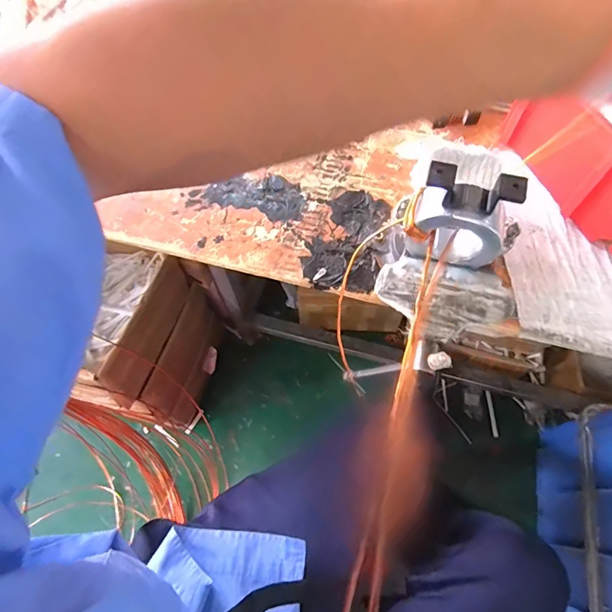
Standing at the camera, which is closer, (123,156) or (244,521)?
(123,156)

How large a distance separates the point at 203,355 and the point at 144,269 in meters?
0.32

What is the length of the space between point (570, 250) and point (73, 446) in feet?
3.93

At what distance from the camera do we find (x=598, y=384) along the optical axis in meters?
1.03

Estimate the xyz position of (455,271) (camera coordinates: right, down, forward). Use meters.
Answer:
(0.121, -0.028, 0.323)

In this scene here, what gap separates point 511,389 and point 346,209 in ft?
2.62

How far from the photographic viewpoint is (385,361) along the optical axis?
1124 mm

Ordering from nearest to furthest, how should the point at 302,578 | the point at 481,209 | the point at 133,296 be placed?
1. the point at 481,209
2. the point at 302,578
3. the point at 133,296

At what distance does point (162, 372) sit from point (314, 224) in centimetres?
56.8

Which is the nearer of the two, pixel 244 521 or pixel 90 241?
pixel 90 241

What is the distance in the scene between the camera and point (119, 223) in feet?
1.66

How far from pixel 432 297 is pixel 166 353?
72.1cm

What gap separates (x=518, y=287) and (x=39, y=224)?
1.514ft

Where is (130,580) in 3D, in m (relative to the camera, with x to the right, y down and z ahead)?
(-0.114, 0.179, 0.261)

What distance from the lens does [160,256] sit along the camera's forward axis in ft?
2.79

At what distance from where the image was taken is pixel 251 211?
51.1 cm

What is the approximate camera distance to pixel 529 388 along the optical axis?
1053 mm

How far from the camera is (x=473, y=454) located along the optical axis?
104.9 centimetres

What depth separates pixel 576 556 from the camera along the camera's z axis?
846mm

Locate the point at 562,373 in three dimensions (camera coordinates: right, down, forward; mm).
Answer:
(680, 179, 1065)

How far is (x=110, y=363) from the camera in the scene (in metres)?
0.70

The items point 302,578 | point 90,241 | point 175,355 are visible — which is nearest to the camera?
point 90,241

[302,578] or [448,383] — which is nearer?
[302,578]
